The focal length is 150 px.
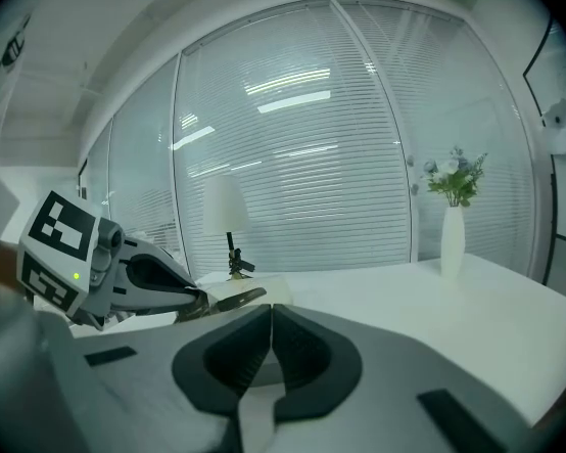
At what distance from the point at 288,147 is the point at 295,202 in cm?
22.9

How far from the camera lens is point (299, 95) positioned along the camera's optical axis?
0.55 meters

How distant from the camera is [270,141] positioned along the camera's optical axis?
0.60 meters

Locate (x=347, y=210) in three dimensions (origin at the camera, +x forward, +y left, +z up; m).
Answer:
(0.571, -0.248, 0.062)

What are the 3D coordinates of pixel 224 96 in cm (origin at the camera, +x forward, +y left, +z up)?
(61.8, 28.9, 66.9)

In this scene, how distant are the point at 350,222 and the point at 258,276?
42.9 centimetres

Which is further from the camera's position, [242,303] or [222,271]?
[222,271]

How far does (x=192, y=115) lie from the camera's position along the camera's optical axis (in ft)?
2.19

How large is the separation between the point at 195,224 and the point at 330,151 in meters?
0.72

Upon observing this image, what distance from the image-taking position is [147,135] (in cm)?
77.1

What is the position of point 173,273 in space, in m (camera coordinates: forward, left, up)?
(0.161, 0.135, -0.059)

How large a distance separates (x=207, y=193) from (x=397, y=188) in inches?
26.50

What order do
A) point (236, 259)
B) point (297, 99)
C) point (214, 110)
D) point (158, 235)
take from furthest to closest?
point (158, 235) → point (214, 110) → point (297, 99) → point (236, 259)

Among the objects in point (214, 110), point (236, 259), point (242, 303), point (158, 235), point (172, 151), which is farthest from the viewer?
point (158, 235)

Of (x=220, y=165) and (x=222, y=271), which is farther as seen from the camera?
(x=222, y=271)

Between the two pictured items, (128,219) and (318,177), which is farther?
(128,219)

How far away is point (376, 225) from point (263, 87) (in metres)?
0.78

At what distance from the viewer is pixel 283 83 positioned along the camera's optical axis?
1.813 ft

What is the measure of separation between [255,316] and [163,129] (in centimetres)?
118.3

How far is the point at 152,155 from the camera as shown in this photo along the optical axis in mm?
769

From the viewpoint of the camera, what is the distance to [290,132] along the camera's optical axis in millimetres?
580

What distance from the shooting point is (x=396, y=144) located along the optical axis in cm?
49.4

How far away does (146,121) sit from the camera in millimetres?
765
